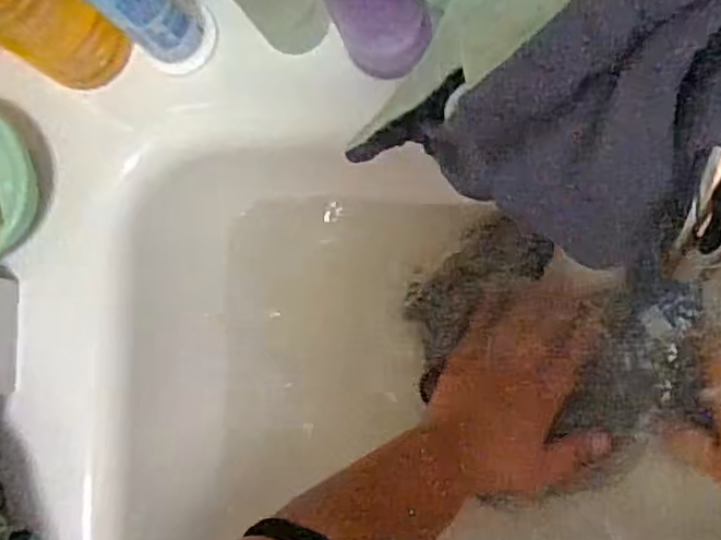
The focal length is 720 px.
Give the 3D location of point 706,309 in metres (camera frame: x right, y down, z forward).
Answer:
(0.245, 0.028, 0.477)

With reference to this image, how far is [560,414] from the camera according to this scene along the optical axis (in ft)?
1.607

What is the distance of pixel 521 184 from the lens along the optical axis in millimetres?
230

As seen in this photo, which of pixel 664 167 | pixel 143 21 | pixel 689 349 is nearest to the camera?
pixel 664 167

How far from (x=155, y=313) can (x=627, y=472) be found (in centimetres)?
33.6

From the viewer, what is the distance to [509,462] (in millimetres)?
483

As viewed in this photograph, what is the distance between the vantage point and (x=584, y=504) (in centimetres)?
46.8

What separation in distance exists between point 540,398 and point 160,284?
265mm

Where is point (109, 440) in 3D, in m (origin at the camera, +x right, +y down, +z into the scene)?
(-0.155, 0.112, 0.485)

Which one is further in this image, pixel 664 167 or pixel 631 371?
pixel 631 371

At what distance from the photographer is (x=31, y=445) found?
1.550ft

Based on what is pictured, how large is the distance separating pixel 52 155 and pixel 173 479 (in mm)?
217

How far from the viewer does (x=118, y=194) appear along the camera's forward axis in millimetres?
483

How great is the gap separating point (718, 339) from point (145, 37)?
0.403 meters

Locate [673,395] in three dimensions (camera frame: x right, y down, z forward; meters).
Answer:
(0.222, 0.089, 0.476)

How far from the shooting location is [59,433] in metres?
0.477

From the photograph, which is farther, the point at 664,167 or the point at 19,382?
the point at 19,382

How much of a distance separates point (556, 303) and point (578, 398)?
0.069 meters

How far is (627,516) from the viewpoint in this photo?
456 millimetres

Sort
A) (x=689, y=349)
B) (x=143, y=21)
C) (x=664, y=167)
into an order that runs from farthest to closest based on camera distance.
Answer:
1. (x=689, y=349)
2. (x=143, y=21)
3. (x=664, y=167)

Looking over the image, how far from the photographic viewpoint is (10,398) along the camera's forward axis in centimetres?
47.5

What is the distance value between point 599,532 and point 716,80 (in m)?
0.362

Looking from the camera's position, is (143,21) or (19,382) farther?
(19,382)
